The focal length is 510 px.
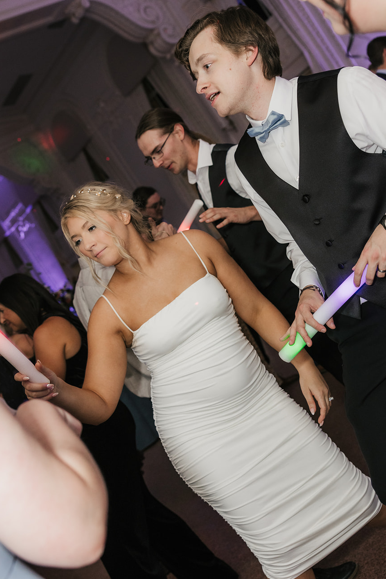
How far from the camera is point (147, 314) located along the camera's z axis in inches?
76.0

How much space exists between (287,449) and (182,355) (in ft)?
1.68

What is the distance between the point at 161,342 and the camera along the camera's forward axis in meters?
1.89

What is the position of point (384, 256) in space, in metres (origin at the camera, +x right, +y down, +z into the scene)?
(0.52, -0.09, 1.37)

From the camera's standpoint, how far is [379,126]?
141 centimetres

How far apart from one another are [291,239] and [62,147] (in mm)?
8179

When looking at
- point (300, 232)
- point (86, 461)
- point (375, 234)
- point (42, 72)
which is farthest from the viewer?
point (42, 72)

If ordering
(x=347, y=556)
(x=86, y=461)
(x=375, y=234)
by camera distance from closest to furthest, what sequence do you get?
(x=86, y=461) → (x=375, y=234) → (x=347, y=556)

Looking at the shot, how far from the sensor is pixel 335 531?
181cm

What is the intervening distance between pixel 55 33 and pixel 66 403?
21.8 ft

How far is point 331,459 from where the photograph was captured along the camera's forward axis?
6.10ft

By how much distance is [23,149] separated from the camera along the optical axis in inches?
370

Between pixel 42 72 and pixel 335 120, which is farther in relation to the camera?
pixel 42 72

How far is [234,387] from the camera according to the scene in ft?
6.17

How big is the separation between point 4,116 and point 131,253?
8021 millimetres

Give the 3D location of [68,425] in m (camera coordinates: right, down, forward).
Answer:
(-0.20, 0.22, 0.84)

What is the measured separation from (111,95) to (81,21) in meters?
1.00

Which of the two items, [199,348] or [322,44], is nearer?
[199,348]

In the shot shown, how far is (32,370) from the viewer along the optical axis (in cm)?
111

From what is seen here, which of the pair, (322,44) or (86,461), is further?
(322,44)

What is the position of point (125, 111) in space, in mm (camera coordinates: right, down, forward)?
(-941, -2506, 7213)

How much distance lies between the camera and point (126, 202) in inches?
82.0

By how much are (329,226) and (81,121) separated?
295 inches
